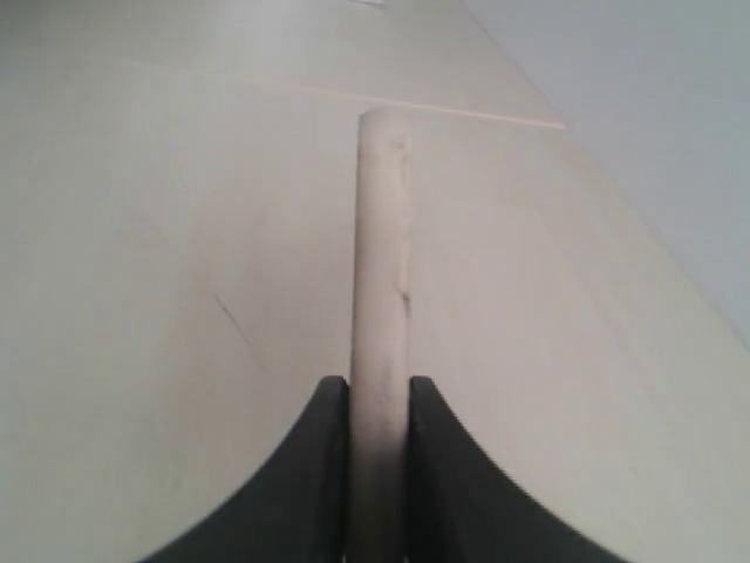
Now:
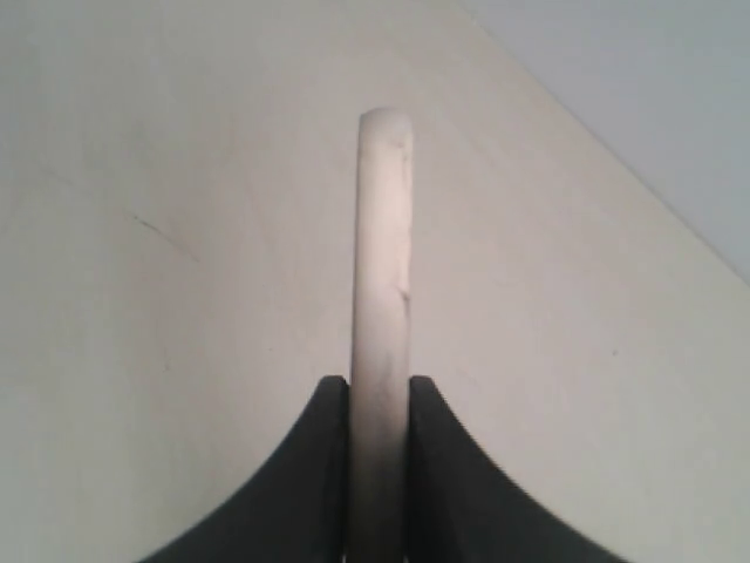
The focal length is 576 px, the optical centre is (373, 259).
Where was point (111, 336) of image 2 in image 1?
[135, 413]
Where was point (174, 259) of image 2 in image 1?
[238, 348]
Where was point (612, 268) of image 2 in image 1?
out of view
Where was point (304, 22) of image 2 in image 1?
[449, 159]
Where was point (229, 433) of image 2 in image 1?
out of view
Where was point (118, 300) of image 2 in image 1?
[161, 375]
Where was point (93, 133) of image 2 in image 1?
[211, 199]
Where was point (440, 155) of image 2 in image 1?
[567, 327]
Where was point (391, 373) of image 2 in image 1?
moved
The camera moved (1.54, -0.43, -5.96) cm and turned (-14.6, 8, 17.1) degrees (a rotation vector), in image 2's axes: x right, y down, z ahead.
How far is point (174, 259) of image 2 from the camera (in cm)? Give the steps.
Match in image 1: (238, 348)
Lens distortion: small
Without the rotation = (238, 348) rotated by (14.6, -8, -17.1) degrees = (165, 252)
Disparity in x = 165 − 174 = -9 px, too small to triangulate
Depth by eye ≈ 36.8 cm
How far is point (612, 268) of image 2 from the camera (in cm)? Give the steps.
Match in image 1: out of view, so can't triangulate
Depth by eye ≈ 39.0 cm
